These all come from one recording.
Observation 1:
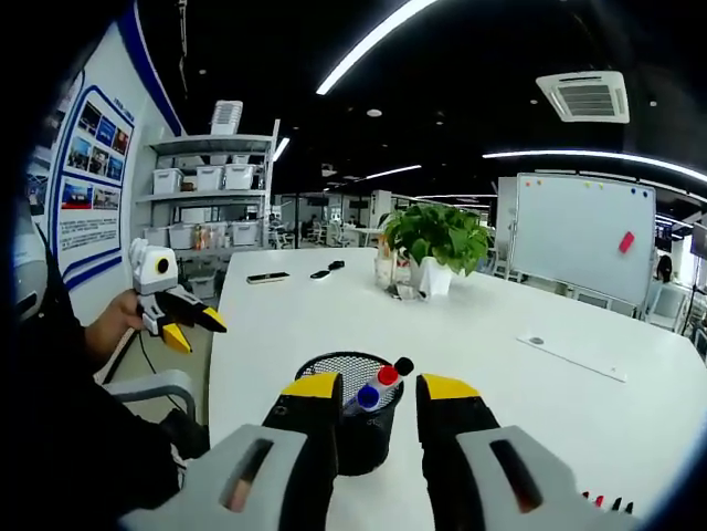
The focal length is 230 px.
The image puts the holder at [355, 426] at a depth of 0.137 meters.
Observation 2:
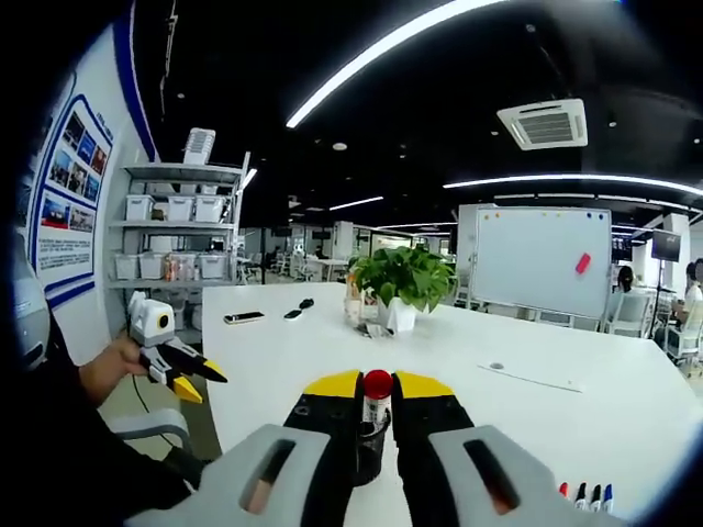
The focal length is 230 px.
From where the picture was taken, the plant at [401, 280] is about 0.735 meters away.
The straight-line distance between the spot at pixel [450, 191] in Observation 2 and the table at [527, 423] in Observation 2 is 5.107 meters.
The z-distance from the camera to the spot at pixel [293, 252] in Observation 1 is 1.550 meters.
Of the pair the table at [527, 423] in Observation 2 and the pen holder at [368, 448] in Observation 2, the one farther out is the table.
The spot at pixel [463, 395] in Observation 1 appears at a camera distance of 0.080 meters.
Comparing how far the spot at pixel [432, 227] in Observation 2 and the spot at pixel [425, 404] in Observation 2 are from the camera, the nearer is the spot at pixel [425, 404] in Observation 2.
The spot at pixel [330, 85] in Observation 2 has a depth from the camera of 1.680 meters.
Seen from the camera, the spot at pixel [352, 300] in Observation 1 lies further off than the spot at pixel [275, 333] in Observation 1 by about 0.235 meters.
